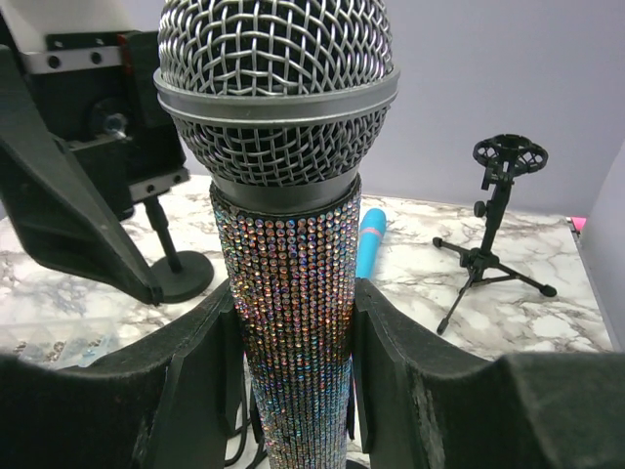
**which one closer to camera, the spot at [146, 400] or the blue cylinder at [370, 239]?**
spot at [146, 400]

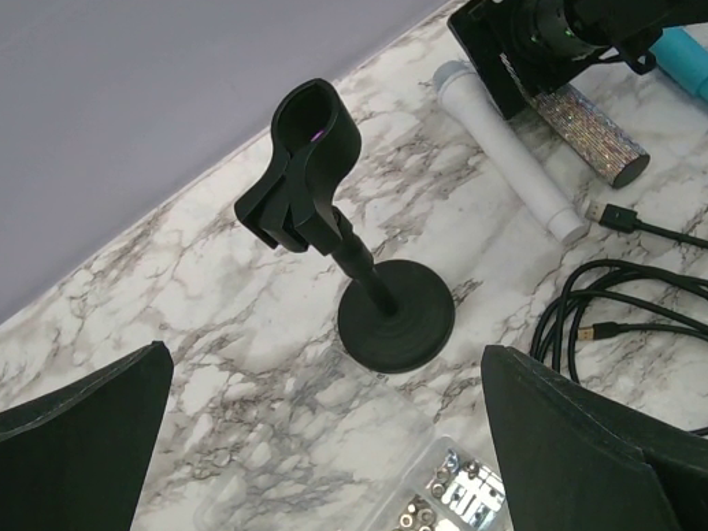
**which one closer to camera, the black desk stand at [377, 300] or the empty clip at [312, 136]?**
empty clip

